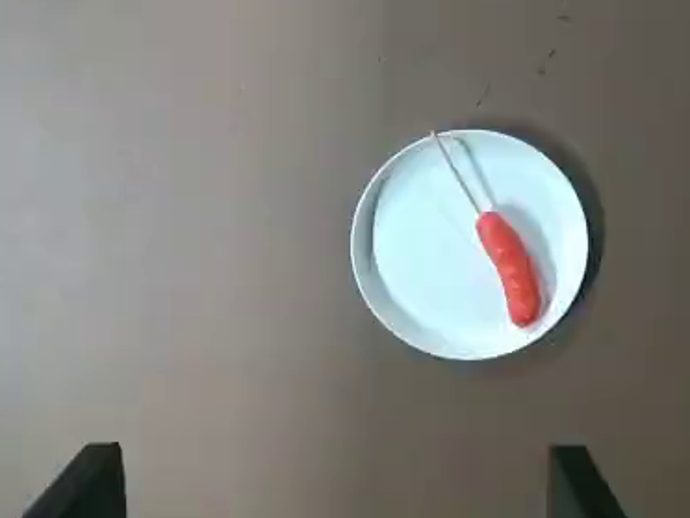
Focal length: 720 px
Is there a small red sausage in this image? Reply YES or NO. YES.
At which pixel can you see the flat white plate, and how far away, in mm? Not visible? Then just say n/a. column 416, row 281, 579 millimeters
